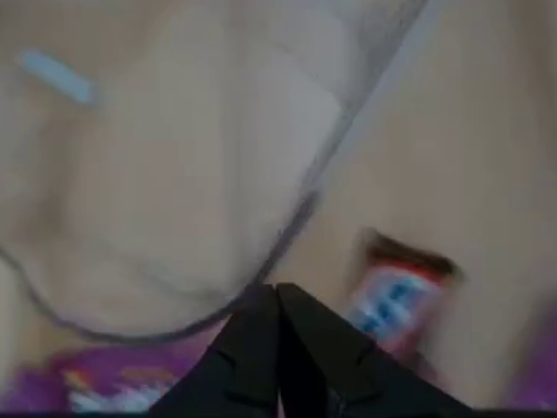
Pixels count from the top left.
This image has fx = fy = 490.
camera to the brown-red packet at [394, 296] distance pls
(in cm) Answer in a sentence.
=> Seen from the camera, the brown-red packet at [394, 296] lies at a depth of 19.3 cm.
Please tell me the depth of the spot at [367, 121] as seen from the camera. (in cm) Answer in a sentence.
=> From the viewpoint of this photo, the spot at [367, 121] is 21.1 cm away.
If you stretched a string from the spot at [403, 151] straight to the brown-red packet at [394, 296], how long would it be? (in cm) Answer in a sentence.
=> The direct distance between the spot at [403, 151] and the brown-red packet at [394, 296] works out to 6.0 cm.
In the actual world, the spot at [165, 190] is how far from the spot at [367, 121]? (in cm) Answer in a sentence.
=> The direct distance between the spot at [165, 190] and the spot at [367, 121] works out to 8.9 cm.
Depth reading at the spot at [62, 99]? (in cm) Answer in a sentence.
=> In this image, the depth of the spot at [62, 99] is roughly 21.1 cm.
camera to the spot at [403, 151] distance pls
(in cm) Answer in a sentence.
=> The camera sees the spot at [403, 151] at a depth of 20.8 cm.
